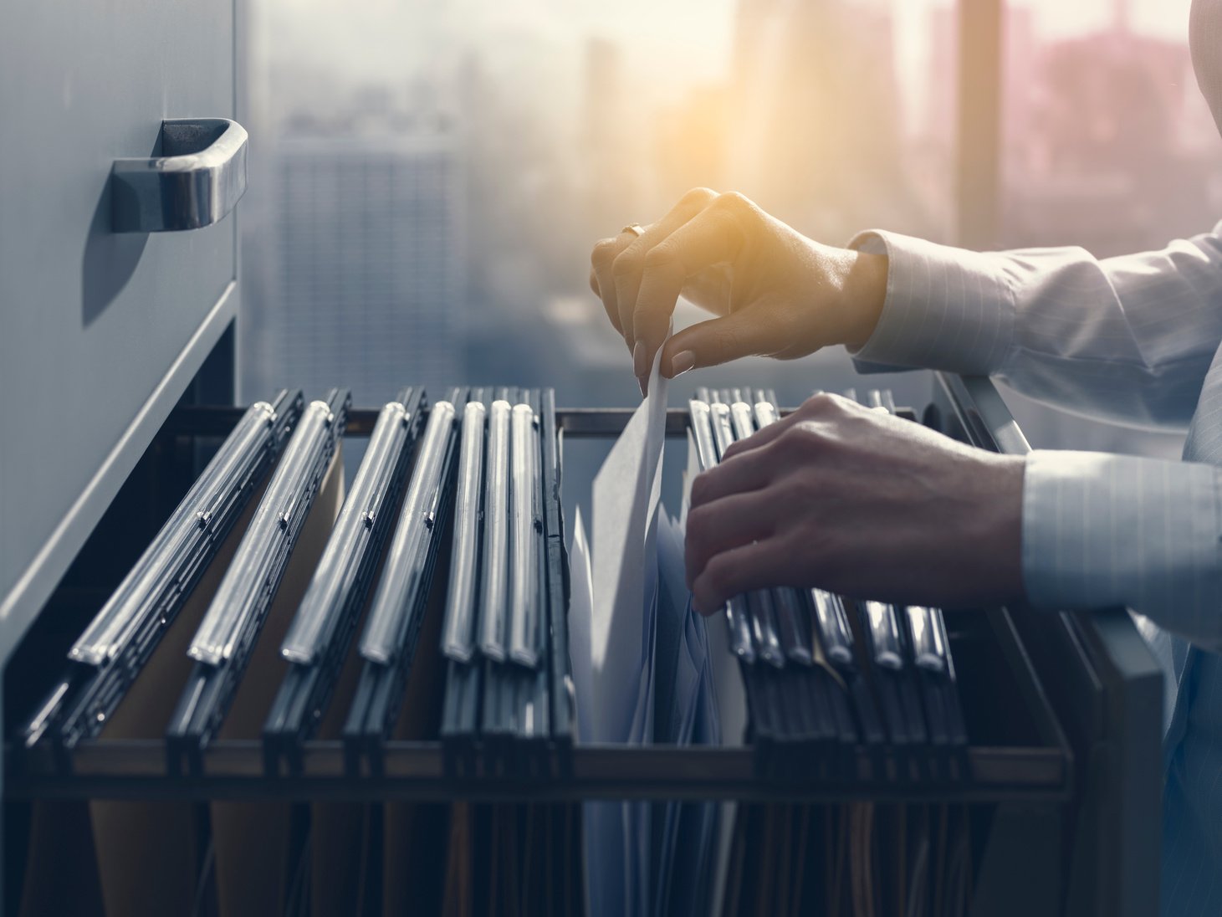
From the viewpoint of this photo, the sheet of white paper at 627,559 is 731 mm away.
